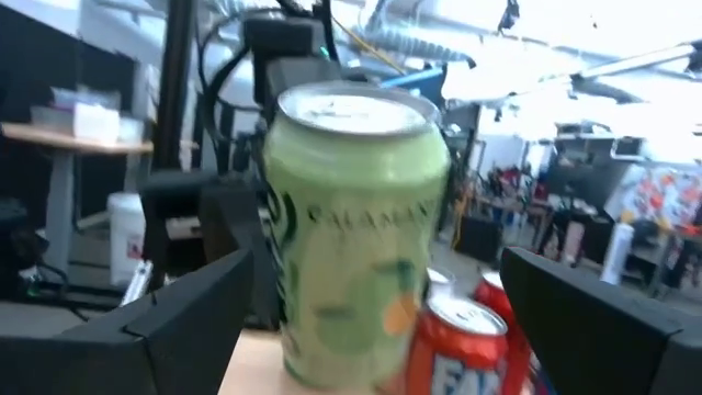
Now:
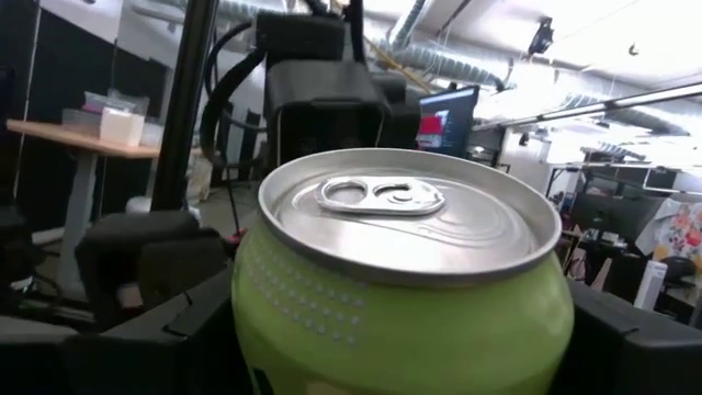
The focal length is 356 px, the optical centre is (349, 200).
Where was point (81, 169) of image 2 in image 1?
[57, 168]
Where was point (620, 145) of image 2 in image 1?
[589, 117]
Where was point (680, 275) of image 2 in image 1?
[645, 237]
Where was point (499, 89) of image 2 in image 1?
[471, 66]
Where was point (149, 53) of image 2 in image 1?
[115, 45]
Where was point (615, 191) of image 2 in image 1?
[585, 161]
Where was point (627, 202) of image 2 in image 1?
[595, 170]
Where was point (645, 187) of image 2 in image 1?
[613, 156]
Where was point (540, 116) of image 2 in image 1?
[512, 93]
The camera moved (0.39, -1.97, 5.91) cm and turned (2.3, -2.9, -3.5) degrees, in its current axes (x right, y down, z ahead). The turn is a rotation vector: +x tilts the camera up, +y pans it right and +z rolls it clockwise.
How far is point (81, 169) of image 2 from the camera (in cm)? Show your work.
Match in image 1: (57, 168)
Lens distortion: small
Without the rotation = (57, 168) rotated by (-2.3, 2.9, 3.5) degrees = (89, 167)
Parallax in x = 89 - 81 = 8 px, too small to triangulate
Depth ≈ 208.5 cm
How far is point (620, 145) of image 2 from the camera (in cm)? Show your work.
Match in image 1: (589, 117)
Lens distortion: small
Without the rotation = (589, 117) rotated by (-2.3, 2.9, 3.5) degrees = (618, 145)
Parallax in x = 618 - 620 = -2 px, too small to triangulate
Depth ≈ 465.7 cm
